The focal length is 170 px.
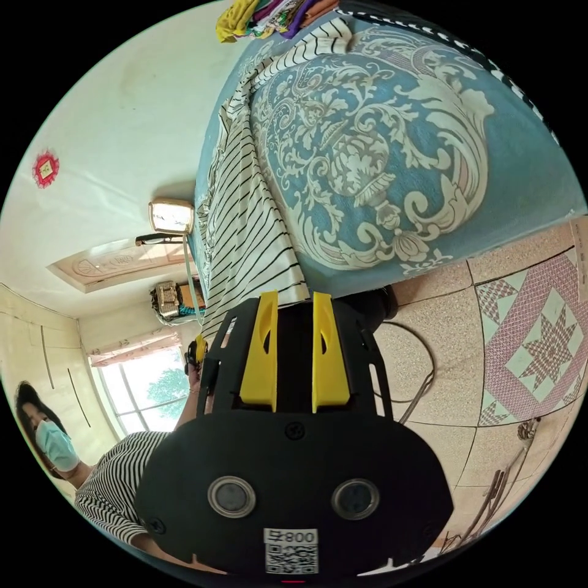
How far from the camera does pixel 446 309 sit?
62.4 cm

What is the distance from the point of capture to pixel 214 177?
0.68 m

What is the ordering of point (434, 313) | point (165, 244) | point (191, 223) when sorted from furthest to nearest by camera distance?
point (165, 244)
point (191, 223)
point (434, 313)

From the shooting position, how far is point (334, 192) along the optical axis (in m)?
0.20

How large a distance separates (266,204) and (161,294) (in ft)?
11.60

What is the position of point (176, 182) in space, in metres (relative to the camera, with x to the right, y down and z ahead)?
(-1.043, -1.007, 1.056)

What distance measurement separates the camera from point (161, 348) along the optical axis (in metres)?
3.25

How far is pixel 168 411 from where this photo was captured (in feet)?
10.64

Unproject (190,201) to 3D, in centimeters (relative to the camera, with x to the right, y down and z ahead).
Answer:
(-103.5, -94.1, 131.9)

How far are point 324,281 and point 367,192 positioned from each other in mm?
148

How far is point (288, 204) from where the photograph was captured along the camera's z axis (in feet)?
0.92

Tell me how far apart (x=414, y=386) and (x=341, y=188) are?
1110 millimetres

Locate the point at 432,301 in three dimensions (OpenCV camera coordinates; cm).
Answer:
(64.9, 0.8, 67.8)

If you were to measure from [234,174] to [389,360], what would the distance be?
3.914 feet

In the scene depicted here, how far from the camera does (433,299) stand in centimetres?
67.0

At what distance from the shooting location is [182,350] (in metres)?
3.60

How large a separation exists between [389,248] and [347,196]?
3.21 inches

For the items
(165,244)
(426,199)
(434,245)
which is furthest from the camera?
(165,244)

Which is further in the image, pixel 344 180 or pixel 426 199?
pixel 344 180

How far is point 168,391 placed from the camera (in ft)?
10.95

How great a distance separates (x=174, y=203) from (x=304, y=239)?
65.11 inches

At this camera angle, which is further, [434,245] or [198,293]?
[198,293]
